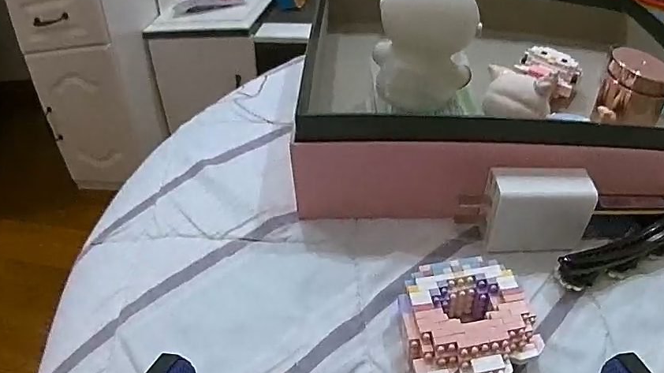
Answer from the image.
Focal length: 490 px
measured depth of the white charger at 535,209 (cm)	21
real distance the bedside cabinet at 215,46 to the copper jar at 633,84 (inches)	41
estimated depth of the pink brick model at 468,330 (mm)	171
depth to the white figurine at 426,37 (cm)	21
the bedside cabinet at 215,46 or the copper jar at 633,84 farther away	bedside cabinet
